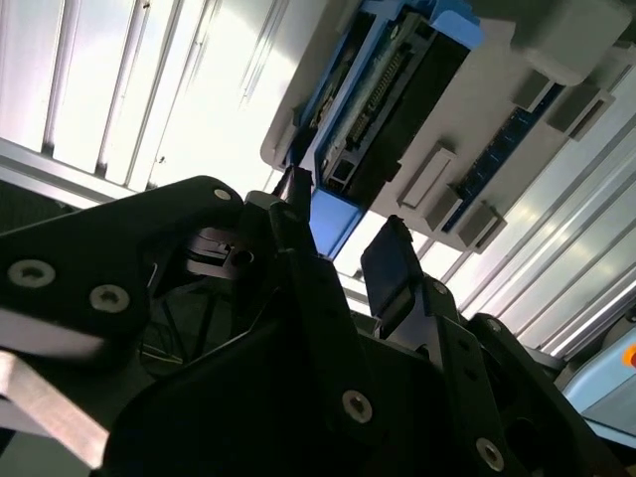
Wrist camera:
| less depth (pixel [623, 333] vs pixel [535, 116]) | Pixel [535, 116]. |
| less depth (pixel [477, 90] vs pixel [138, 240]) | Pixel [138, 240]. |
| less depth (pixel [397, 195] vs pixel [162, 25]) | Pixel [162, 25]. |
| pixel [620, 442] depth | 482 mm. |
